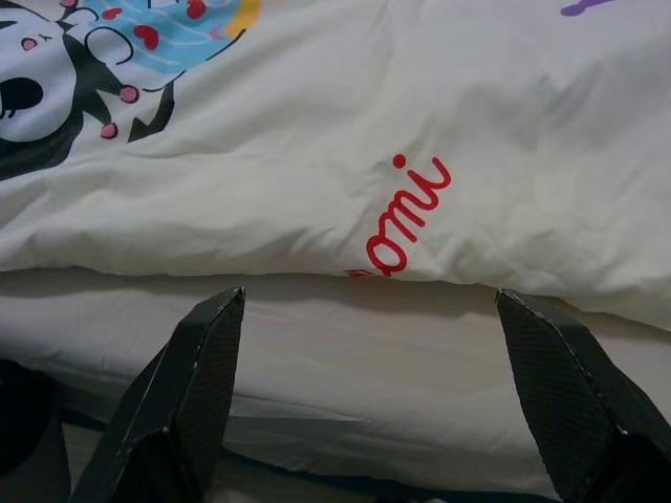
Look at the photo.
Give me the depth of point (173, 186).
23.4 centimetres.
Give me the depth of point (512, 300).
10.5 centimetres.
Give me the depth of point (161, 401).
6.9 centimetres.
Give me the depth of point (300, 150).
23.5 centimetres.
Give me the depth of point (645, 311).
19.7 centimetres.
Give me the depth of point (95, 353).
25.0 centimetres.
